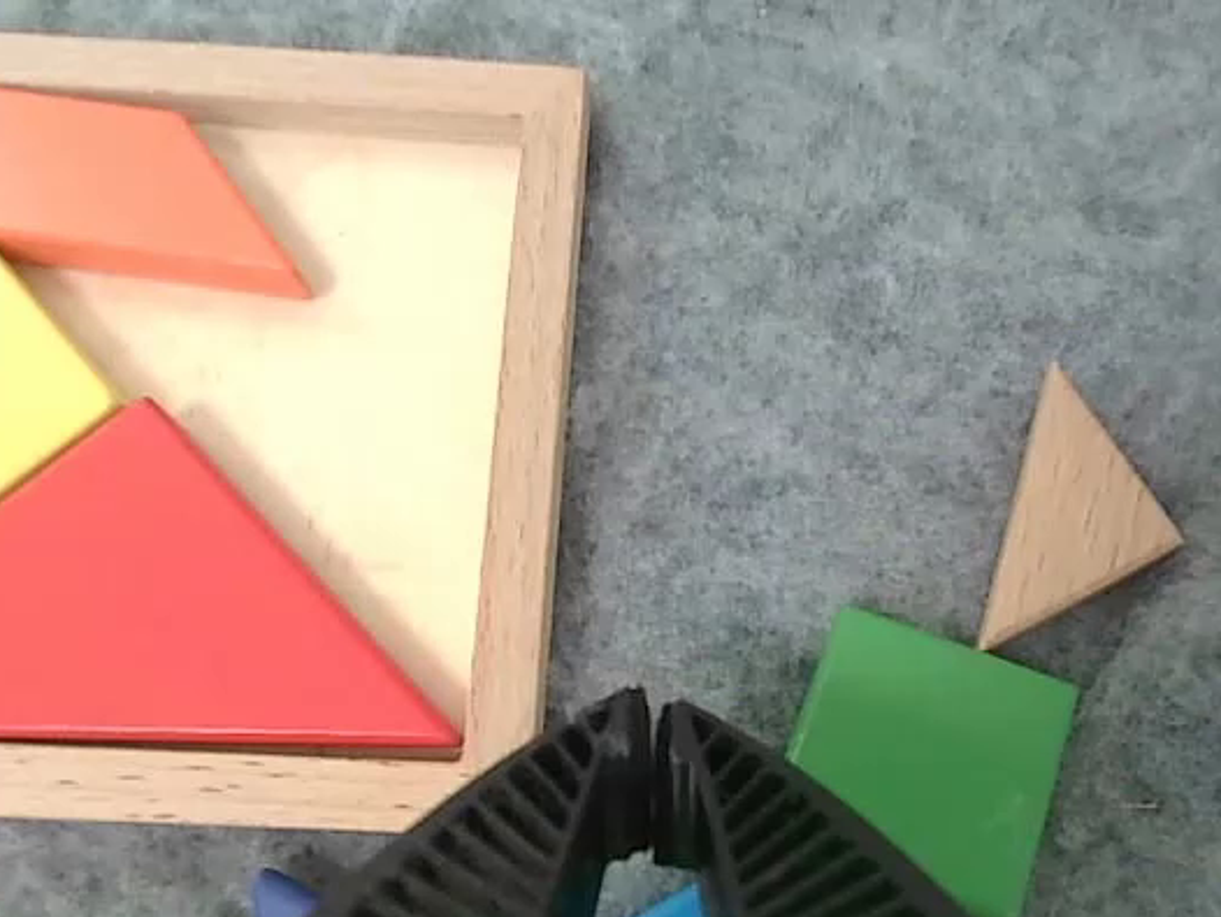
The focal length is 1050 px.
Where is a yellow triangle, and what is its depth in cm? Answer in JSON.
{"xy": [15, 384], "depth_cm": 15.4}
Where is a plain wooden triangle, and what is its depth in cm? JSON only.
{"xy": [1071, 514], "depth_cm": 16.1}
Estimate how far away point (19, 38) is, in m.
0.17
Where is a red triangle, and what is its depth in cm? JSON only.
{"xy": [156, 604], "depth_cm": 14.8}
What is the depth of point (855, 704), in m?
0.15
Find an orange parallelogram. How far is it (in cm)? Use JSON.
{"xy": [119, 196], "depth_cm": 16.3}
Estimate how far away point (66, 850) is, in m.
0.15
